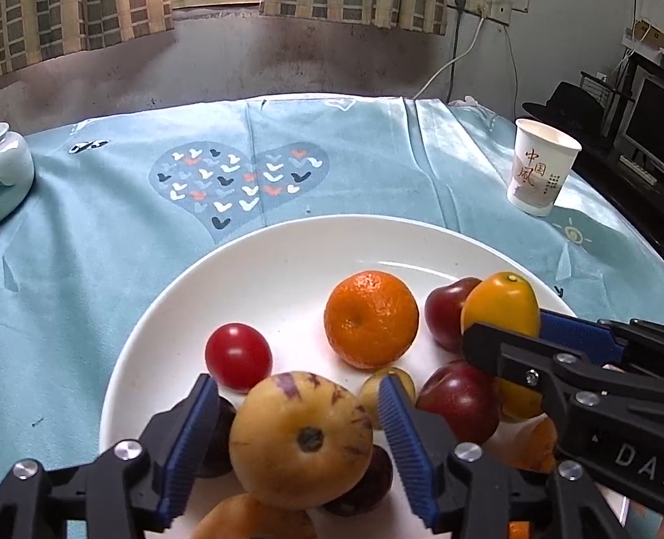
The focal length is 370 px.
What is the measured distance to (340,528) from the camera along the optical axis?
0.403ft

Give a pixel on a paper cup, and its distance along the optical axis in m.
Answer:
[544,175], 0.303 m

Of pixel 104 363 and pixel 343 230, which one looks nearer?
pixel 104 363

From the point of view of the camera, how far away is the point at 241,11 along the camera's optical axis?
2.356 ft

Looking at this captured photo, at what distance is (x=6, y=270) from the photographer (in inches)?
7.95

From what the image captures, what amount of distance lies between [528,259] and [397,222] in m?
0.129

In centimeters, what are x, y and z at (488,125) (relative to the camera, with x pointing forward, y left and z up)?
(48.3, -23.8, 21.5)

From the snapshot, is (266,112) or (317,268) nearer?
(317,268)

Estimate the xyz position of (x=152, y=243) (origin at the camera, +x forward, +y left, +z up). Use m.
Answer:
(0.243, 0.130, 0.020)

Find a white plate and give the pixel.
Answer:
(297, 261)

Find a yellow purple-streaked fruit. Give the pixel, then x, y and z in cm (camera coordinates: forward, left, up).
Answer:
[301,442], at (9.7, 0.8, -5.0)

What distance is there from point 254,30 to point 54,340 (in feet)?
2.874

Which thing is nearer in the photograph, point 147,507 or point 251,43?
point 147,507

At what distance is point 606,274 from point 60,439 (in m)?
0.421

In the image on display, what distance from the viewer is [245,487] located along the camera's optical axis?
0.096 metres

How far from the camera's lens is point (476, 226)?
297mm

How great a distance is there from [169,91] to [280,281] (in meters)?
0.852

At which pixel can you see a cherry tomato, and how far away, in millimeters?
[238,356], 150 millimeters

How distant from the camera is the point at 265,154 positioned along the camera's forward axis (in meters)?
0.347

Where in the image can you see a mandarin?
(371, 320)

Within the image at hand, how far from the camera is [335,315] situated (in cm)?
16.8

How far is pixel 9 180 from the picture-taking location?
241mm
